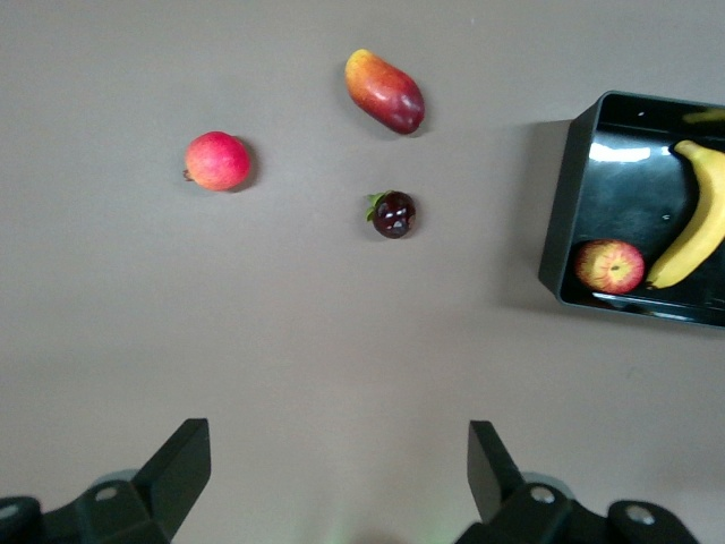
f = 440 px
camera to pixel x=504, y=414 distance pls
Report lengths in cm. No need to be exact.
around 65 centimeters

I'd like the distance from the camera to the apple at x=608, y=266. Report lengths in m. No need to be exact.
around 0.54 meters

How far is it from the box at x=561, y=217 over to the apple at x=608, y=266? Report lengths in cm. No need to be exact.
around 8 centimeters

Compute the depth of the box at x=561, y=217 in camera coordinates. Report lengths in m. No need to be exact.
around 0.55 meters

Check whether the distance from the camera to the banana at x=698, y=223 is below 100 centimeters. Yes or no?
yes

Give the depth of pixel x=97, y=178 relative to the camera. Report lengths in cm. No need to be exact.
around 63 centimeters

